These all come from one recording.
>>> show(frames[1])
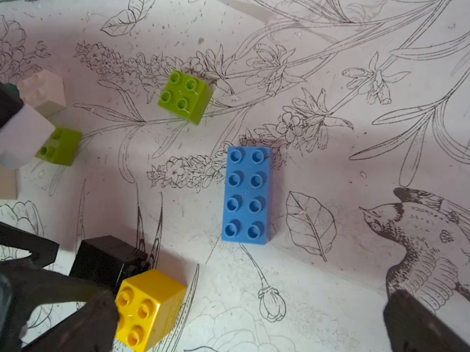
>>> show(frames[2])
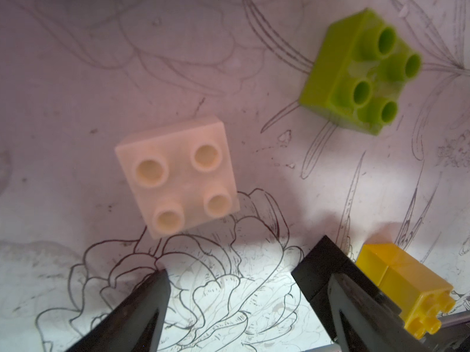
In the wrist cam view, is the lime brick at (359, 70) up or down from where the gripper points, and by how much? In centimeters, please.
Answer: Up by 8.7 cm
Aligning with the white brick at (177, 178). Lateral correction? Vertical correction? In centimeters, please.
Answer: Left by 2.3 cm, then up by 5.9 cm
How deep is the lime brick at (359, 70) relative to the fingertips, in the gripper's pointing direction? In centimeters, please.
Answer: 1.5 cm
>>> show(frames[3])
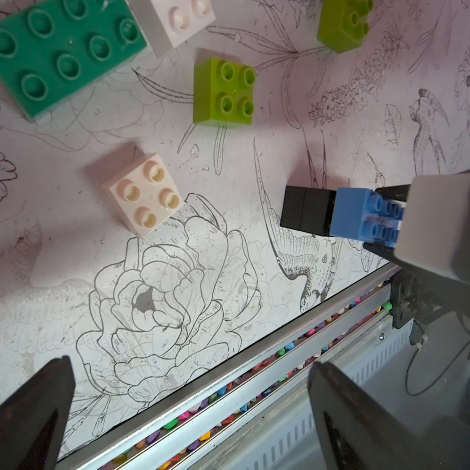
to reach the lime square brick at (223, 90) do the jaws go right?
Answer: Yes
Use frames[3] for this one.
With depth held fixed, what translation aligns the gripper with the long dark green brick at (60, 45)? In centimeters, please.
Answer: Left by 5.6 cm, then up by 9.8 cm
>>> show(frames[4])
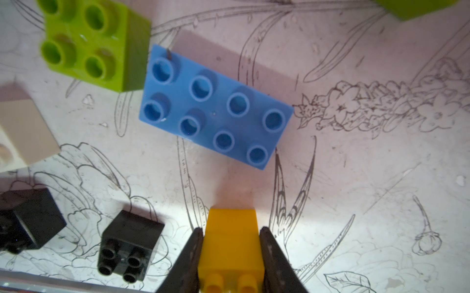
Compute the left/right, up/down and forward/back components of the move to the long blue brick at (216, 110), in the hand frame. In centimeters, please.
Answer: Left by 0.7 cm, then up by 6.8 cm, then forward by 0.8 cm
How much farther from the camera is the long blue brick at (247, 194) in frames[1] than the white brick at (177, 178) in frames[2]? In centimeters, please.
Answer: 13.7 cm
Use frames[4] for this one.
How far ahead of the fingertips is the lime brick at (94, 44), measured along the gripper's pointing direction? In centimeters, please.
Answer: 1.1 cm
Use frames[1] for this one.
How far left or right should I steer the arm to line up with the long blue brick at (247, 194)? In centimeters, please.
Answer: Left by 0.3 cm
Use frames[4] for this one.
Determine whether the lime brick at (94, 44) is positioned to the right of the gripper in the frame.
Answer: No
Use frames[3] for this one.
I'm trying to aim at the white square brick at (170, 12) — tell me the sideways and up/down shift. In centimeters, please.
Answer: Left by 1.2 cm, then up by 11.3 cm
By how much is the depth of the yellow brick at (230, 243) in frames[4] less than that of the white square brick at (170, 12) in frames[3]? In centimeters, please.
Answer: 4.8 cm
